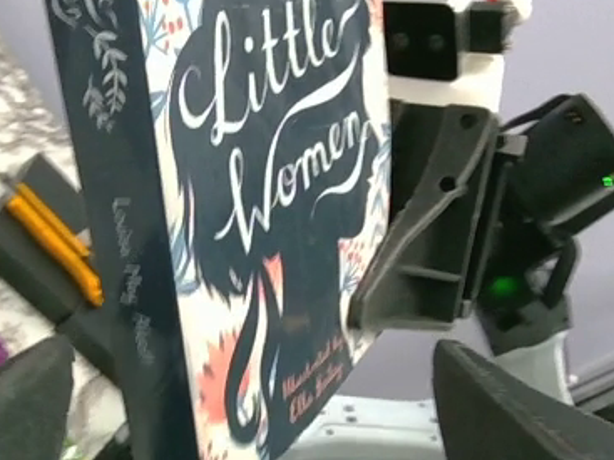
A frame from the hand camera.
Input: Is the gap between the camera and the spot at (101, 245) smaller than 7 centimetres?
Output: no
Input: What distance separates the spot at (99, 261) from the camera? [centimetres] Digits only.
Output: 15
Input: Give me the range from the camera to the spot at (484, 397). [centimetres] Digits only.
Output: 11
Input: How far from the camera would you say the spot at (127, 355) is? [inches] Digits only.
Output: 6
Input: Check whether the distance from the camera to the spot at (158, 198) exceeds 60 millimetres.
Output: yes
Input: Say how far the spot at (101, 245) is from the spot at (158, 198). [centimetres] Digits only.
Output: 2
